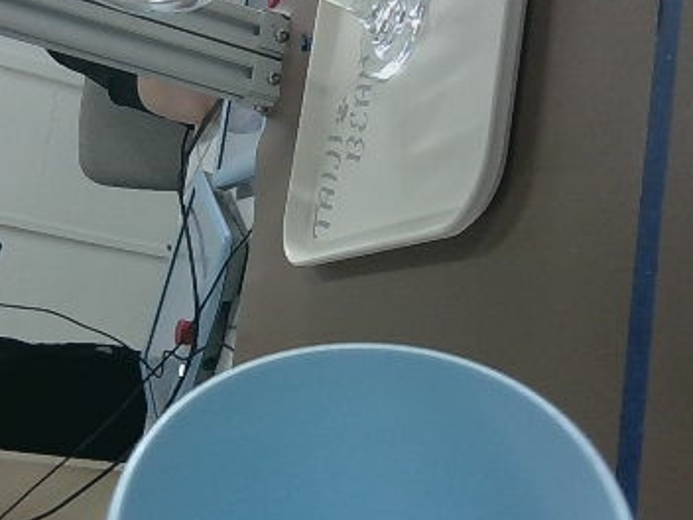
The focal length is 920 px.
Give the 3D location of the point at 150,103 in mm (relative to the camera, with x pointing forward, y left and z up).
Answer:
(1230, 266, 212)

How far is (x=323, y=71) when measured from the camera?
1.850 feet

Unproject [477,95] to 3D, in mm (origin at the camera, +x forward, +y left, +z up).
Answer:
(398, -56, 71)

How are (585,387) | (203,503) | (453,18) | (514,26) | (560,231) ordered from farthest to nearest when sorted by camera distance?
(453,18) > (514,26) > (560,231) > (585,387) > (203,503)

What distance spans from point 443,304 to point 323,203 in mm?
156

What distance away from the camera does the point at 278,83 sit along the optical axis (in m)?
0.64

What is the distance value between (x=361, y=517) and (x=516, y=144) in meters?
0.22

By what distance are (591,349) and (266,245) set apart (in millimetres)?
343

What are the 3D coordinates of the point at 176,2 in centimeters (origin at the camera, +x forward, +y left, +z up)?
(44.8, 8.4, 12.7)

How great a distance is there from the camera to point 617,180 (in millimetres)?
310

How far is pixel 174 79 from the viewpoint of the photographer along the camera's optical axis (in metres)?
0.63

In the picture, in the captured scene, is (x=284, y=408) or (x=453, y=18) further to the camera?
(x=453, y=18)

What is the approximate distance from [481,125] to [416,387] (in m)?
0.23

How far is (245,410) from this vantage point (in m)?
0.18

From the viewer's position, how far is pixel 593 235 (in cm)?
31.6

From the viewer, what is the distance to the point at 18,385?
1.54m

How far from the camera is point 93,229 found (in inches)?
96.64

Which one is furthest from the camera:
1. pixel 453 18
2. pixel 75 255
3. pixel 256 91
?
pixel 75 255

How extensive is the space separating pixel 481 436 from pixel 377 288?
285 millimetres

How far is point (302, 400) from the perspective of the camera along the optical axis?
0.591 ft

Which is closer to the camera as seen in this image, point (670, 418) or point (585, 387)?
point (670, 418)

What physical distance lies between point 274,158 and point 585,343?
362mm

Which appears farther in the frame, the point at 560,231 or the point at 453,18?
the point at 453,18
